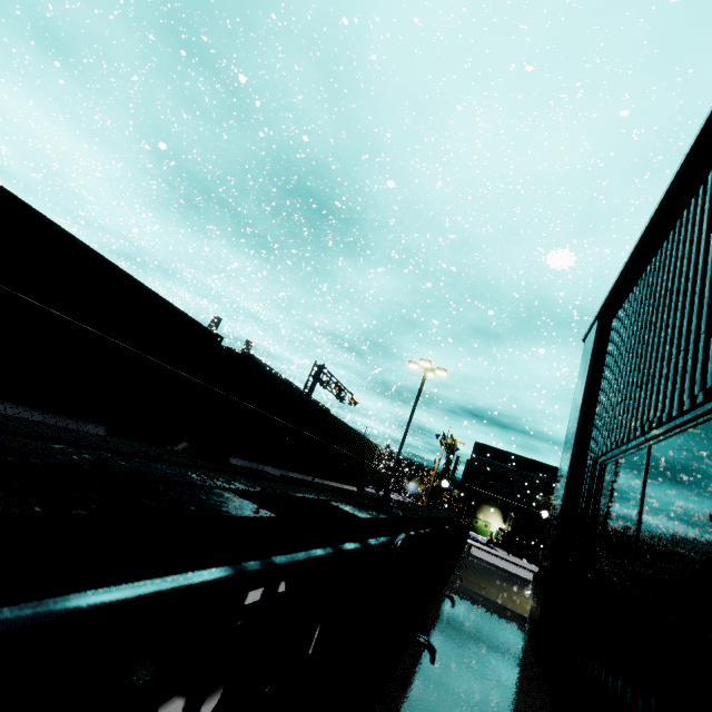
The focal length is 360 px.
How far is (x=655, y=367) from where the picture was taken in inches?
142

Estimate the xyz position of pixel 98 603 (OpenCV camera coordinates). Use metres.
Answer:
(-0.22, 0.21, 0.31)

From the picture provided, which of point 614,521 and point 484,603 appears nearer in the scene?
point 614,521

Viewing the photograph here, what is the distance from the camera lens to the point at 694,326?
2.98m

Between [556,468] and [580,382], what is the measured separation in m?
65.0

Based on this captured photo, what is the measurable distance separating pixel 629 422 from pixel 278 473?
928 cm

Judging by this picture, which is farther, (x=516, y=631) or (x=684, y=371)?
(x=516, y=631)

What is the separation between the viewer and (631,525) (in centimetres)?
356

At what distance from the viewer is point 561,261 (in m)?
2.34

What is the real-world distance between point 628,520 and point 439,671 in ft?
8.13

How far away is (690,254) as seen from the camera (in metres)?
3.47

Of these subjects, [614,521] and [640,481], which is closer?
[640,481]

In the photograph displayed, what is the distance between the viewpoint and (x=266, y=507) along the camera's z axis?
6.50 feet

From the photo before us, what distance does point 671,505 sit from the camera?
2893 millimetres

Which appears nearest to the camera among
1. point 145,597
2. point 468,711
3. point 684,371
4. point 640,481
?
point 145,597

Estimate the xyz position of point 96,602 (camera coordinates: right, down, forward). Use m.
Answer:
(-0.22, 0.21, 0.31)

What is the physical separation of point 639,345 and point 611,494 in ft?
6.09

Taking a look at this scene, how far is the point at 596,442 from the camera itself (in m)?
5.12

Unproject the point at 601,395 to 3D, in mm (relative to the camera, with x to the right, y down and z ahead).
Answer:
(3828, 616, 5555)

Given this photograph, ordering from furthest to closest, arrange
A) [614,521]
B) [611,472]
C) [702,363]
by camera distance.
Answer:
1. [611,472]
2. [614,521]
3. [702,363]

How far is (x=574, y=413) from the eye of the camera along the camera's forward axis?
6129 millimetres

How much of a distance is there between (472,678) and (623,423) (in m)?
3.13

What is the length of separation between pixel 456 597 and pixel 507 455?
65.7 meters
